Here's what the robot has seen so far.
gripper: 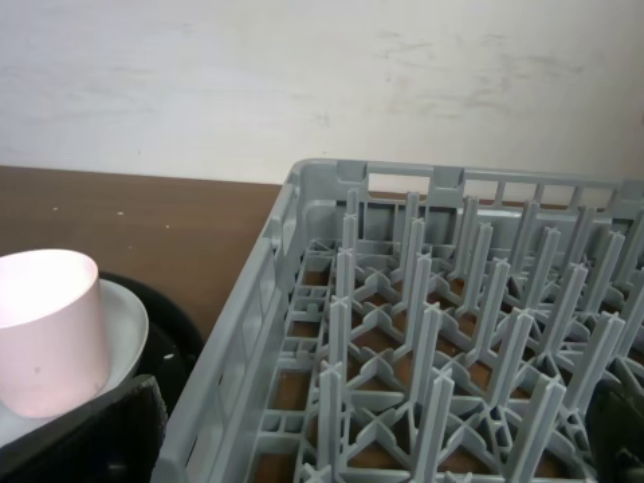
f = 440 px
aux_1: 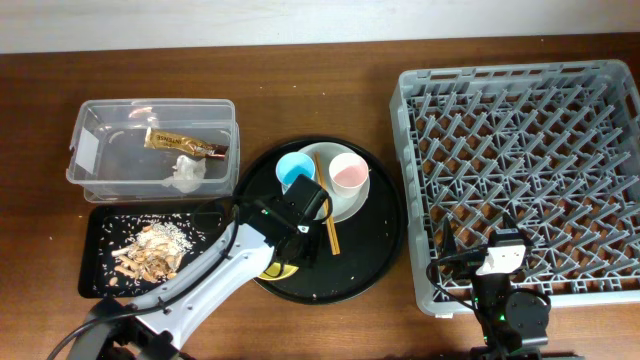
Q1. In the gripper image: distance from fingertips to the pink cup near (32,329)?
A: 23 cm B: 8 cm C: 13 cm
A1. A

